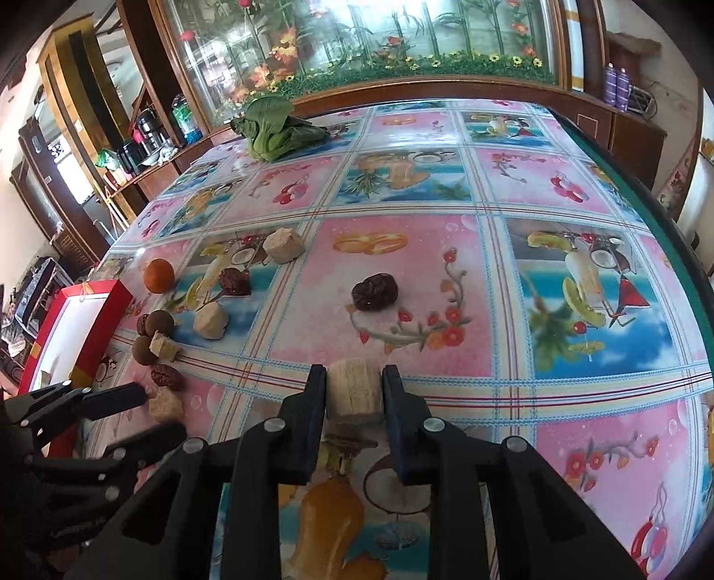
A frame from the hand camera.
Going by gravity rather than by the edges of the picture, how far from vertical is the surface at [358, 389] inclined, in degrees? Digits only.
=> 78
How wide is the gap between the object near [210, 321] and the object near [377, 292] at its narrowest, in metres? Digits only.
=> 0.09
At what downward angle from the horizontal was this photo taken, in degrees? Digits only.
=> 48
